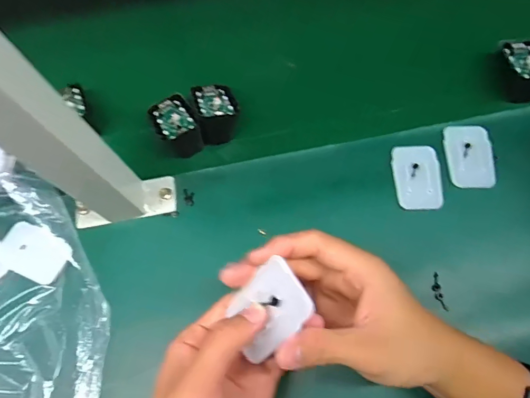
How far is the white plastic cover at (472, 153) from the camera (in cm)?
40.1
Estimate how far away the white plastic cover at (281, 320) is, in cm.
24.4
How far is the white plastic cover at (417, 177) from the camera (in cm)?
39.5
